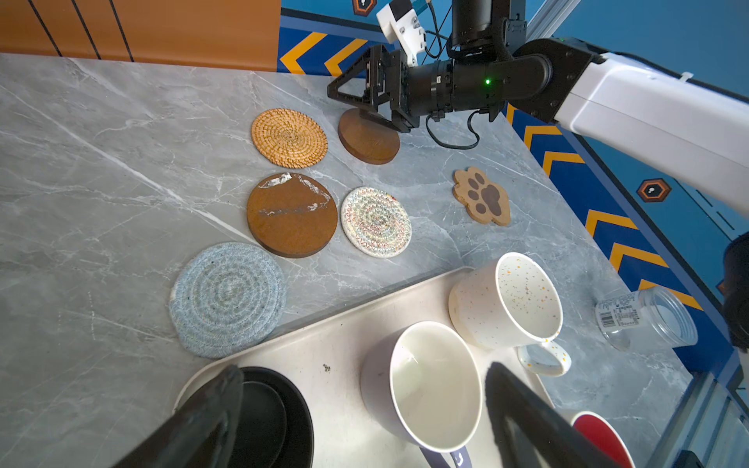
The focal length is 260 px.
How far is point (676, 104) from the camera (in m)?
0.20
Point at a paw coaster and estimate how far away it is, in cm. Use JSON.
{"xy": [482, 195], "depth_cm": 48.1}
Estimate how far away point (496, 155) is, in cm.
57.1
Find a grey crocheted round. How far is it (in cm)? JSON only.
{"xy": [227, 299], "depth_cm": 26.2}
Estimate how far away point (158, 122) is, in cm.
32.7
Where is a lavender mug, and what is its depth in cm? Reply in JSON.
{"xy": [433, 385], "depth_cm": 27.0}
